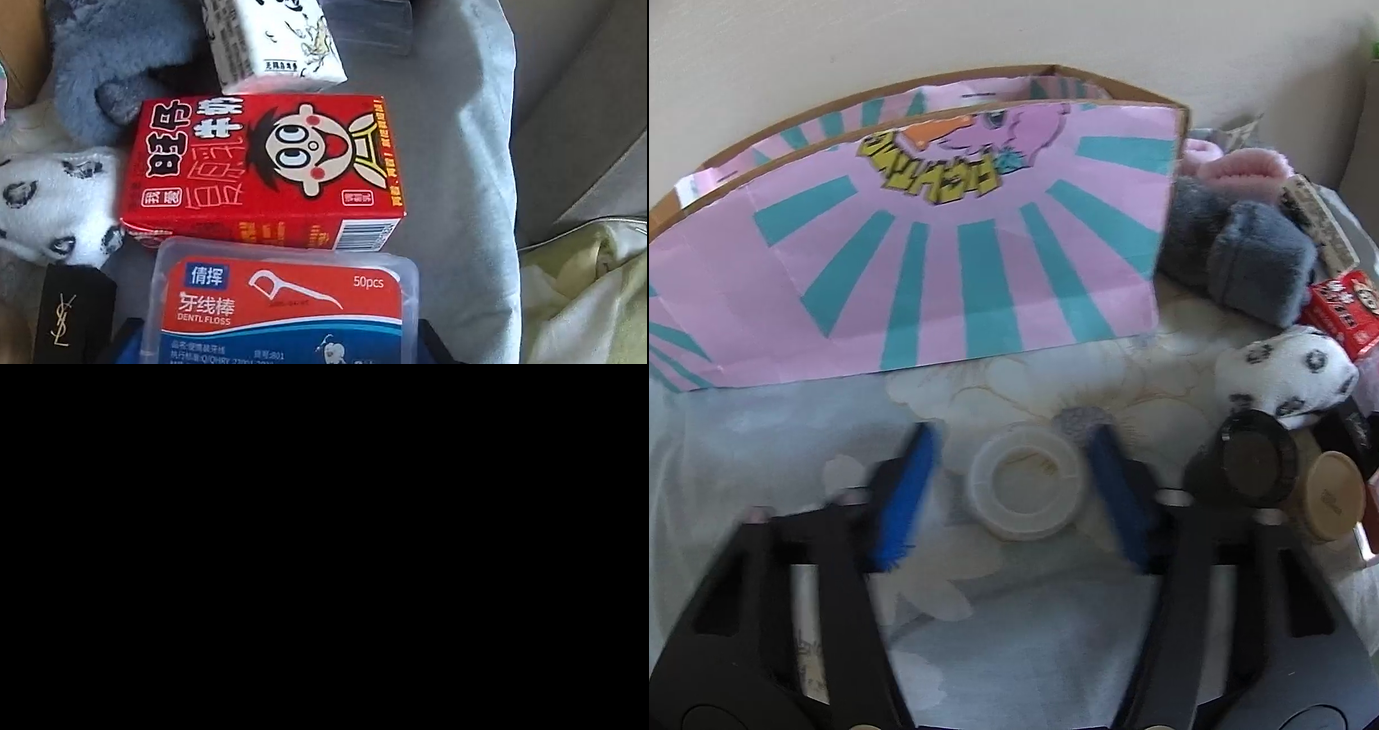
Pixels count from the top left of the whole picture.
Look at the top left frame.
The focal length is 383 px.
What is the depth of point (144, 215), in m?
0.113
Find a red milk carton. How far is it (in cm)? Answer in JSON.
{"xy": [261, 165], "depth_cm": 11.9}
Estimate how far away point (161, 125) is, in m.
0.125
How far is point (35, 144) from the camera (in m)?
0.158
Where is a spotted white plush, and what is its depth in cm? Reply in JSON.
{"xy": [45, 205], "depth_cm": 11.4}
